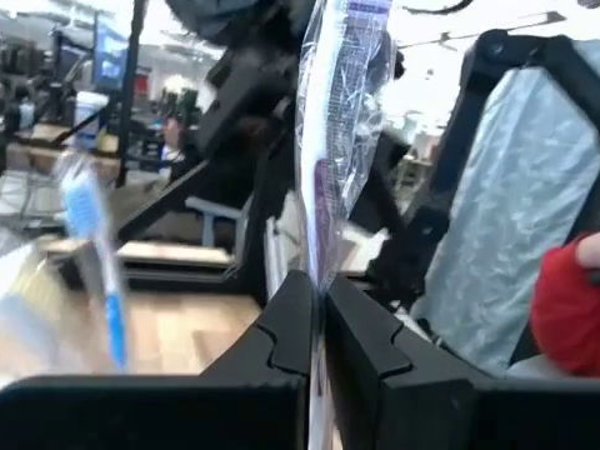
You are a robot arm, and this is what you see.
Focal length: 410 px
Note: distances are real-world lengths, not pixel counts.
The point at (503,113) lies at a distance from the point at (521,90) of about 0.13 metres.
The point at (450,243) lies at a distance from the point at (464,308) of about 0.39 metres.
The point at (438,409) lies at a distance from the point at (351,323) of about 0.03 metres.
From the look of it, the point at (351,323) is 0.08 metres from the camera.
